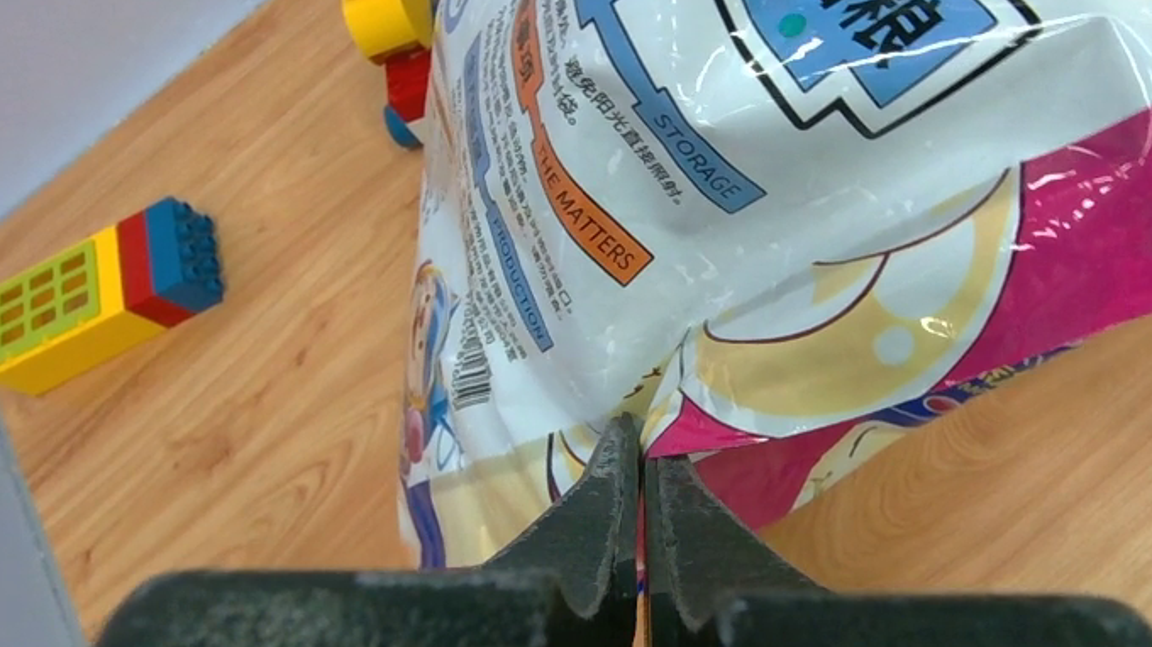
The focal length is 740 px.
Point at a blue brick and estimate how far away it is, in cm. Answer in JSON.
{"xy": [185, 266], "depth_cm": 42.1}
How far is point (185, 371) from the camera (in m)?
0.43
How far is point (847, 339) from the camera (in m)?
0.11
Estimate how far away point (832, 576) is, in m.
0.31
